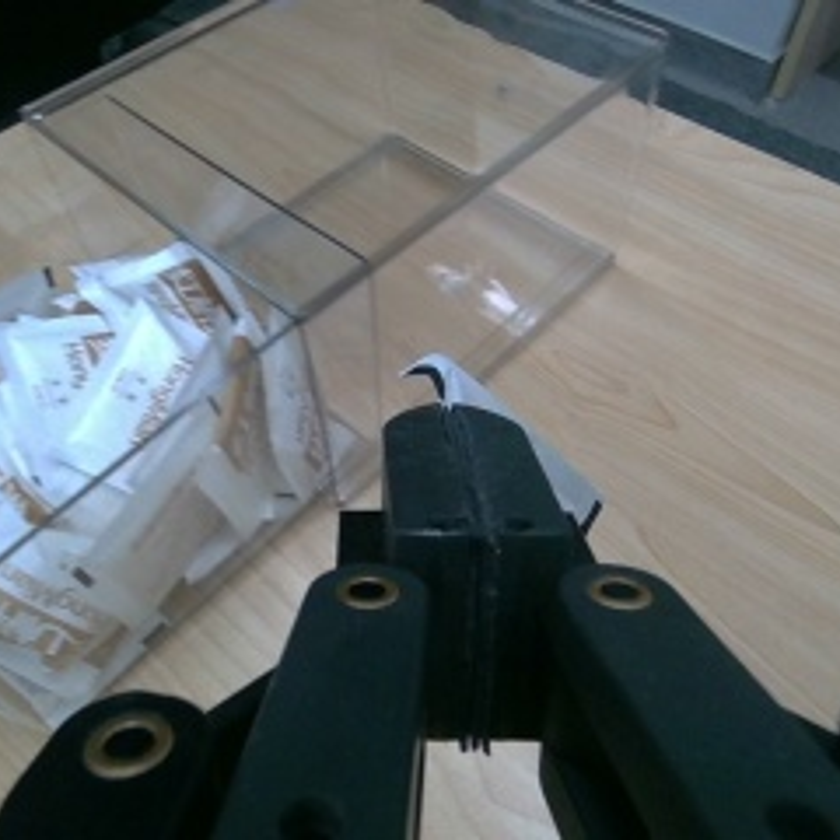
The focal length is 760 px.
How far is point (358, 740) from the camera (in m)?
0.05
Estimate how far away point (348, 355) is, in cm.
24.4
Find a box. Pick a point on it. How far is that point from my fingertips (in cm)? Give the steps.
Where the fingertips would meet: pixel (440, 463), depth ≈ 11.2 cm
Box: pixel (292, 159), depth ≈ 39.4 cm
Forward = object depth - fingertip depth = 39.4 - 11.2 = 28.2 cm
Right of the fingertips ≈ -5.4 cm
Down from the fingertips ≈ -14.1 cm
Total distance = sqrt(forward^2 + right^2 + down^2) = sqrt(28.2^2 + (-5.4)^2 + (-14.1)^2) = 32.0 cm
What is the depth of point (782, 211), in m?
0.38
